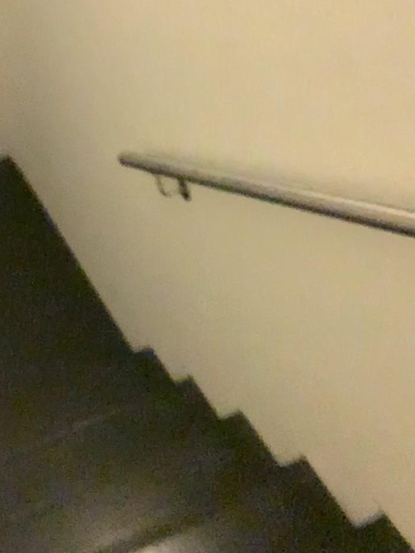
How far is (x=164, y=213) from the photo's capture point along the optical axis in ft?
8.71

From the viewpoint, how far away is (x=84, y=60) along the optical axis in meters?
2.82

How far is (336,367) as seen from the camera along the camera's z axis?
2060 millimetres

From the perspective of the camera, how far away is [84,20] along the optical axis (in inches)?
106

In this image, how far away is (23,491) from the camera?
2606mm

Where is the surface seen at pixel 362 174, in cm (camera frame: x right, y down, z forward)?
(28, -18, 171)

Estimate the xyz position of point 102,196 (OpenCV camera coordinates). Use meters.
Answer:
(-0.35, -0.27, 3.11)

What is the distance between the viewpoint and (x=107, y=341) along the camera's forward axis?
3395 millimetres

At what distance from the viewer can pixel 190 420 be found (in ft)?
9.19

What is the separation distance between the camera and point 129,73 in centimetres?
253

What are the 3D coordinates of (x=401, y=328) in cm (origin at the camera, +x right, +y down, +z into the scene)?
(35, 9, 177)

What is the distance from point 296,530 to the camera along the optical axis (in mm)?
2211

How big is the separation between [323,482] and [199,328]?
61cm
